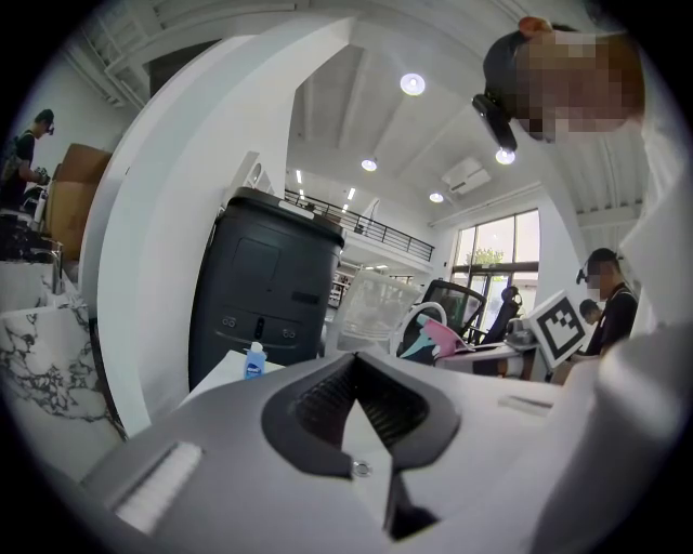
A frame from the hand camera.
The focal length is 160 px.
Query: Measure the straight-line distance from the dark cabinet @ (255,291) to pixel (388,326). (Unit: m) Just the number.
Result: 0.753
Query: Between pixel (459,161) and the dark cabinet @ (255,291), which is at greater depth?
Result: pixel (459,161)
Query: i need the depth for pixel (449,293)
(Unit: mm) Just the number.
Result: 890
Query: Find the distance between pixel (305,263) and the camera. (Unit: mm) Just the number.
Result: 627
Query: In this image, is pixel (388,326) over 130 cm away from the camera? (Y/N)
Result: N
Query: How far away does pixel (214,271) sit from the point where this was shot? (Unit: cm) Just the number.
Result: 48.4
